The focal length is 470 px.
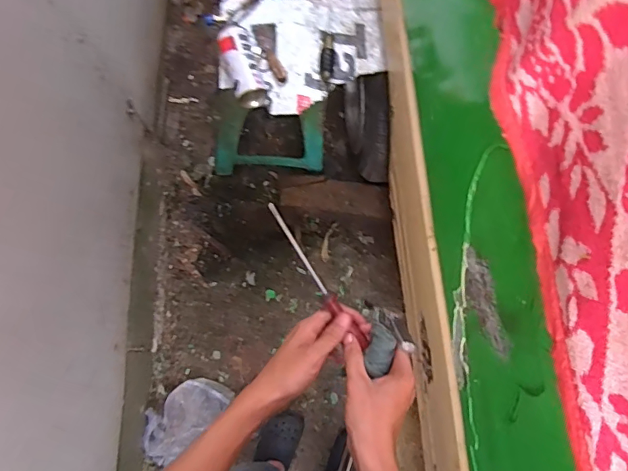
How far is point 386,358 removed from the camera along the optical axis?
49.2 cm

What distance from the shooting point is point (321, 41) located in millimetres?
1057

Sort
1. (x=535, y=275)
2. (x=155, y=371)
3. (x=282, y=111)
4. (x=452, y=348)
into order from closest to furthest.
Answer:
(x=535, y=275)
(x=452, y=348)
(x=282, y=111)
(x=155, y=371)

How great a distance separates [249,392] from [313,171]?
1.008 meters

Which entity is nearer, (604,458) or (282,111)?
(604,458)

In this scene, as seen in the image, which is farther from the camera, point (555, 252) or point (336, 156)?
point (336, 156)

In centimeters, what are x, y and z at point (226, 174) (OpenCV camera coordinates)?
(-27.1, -18.9, 146.2)

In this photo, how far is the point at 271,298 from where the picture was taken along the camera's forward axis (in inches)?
55.15

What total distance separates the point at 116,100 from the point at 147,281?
0.479 m

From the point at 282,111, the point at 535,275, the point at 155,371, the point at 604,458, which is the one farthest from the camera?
the point at 155,371

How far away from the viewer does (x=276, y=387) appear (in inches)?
18.85

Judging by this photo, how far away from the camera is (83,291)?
2.922ft

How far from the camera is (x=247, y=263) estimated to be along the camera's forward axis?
1.424m

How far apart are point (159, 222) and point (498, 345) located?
3.537 ft

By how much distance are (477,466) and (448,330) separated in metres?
0.199

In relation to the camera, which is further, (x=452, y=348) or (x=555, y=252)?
(x=452, y=348)

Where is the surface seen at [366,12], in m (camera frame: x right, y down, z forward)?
(0.120, -0.508, 1.073)

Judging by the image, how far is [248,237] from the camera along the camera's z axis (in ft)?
4.719

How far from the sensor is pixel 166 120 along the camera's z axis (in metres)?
1.457

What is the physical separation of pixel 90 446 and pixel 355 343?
2.437 ft

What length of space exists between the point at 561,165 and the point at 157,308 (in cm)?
117.7

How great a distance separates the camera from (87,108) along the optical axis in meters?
0.971

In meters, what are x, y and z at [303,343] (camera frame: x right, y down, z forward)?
(-0.011, 0.115, 0.501)
